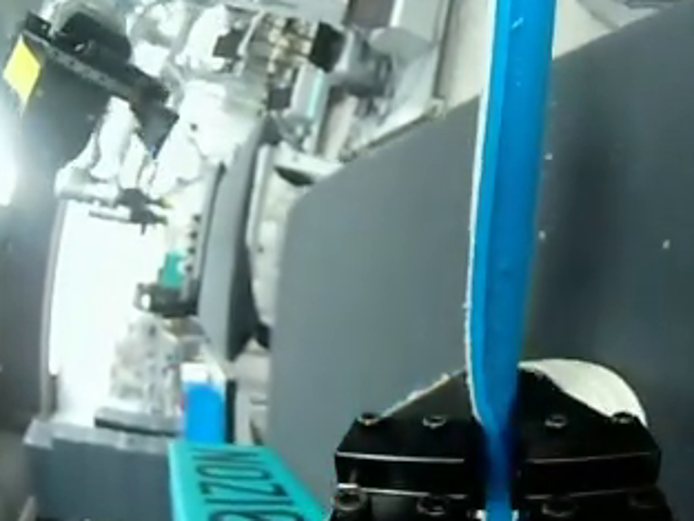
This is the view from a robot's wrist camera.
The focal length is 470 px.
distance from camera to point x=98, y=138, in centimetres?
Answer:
129.1 cm
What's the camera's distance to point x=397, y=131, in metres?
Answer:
2.020 m
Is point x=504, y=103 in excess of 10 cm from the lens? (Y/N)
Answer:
N
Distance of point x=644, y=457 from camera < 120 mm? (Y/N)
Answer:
Y
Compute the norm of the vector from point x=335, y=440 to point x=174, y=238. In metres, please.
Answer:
4.490 m
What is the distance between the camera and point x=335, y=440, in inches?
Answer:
17.4 in
